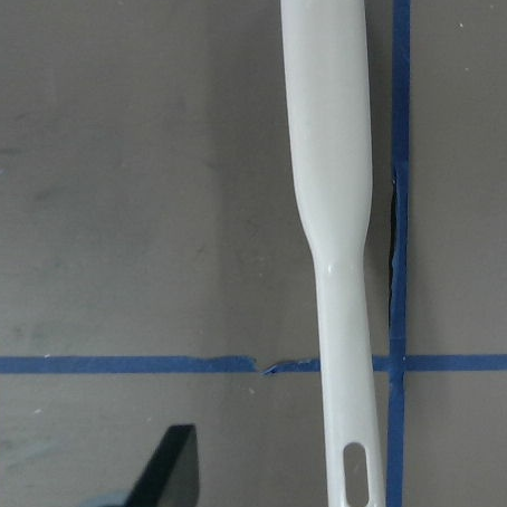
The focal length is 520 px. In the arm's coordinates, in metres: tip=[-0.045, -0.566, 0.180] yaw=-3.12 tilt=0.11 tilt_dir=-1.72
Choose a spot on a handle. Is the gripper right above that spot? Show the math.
Handle: at (323, 9)
Where the gripper would land: (335, 365)
Error right in the picture ≈ -0.004 m
Error up in the picture ≈ 0.177 m
Picture right, in the arm's axes = (cos(yaw), sin(yaw)) = (cos(-3.12), sin(-3.12)) = (-1.000, -0.022)
Picture up, in the arm's axes = (-sin(yaw), cos(yaw)) = (0.022, -1.000)
Move = error right * picture right + error up * picture up = -0.004 * (-1.000, -0.022) + 0.177 * (0.022, -1.000) = (0.008, -0.177) m
New position = tip + move = (-0.045, -0.566) + (0.008, -0.177) = (-0.037, -0.743) m
Distance to move = sqrt(0.008^2 + (-0.177)^2) = 0.177 m
Lined up (within 0.02 m)? 0.177 >= 0.02, so no
